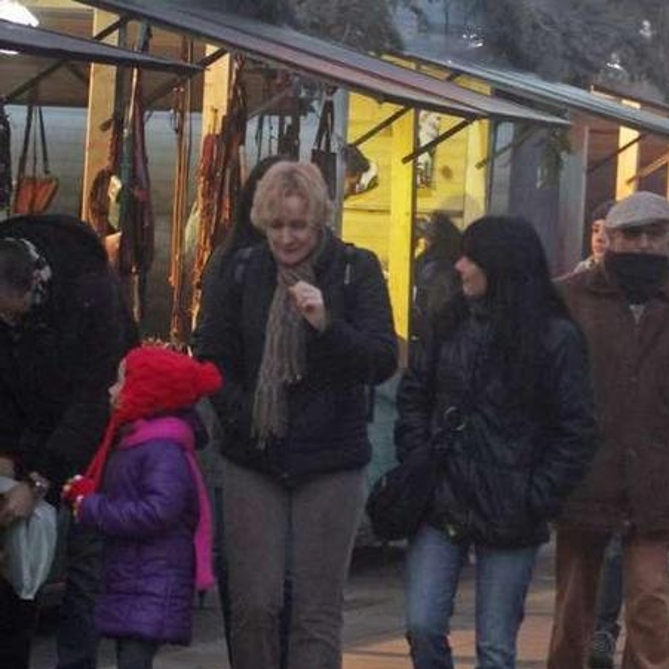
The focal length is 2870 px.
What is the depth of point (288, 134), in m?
14.203
